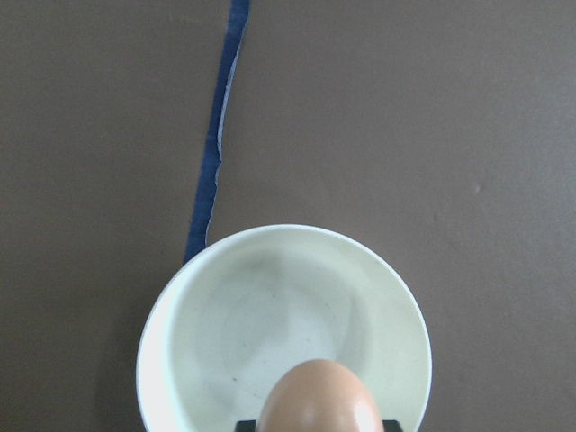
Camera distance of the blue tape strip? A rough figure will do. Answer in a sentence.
The camera sees the blue tape strip at a depth of 23cm.
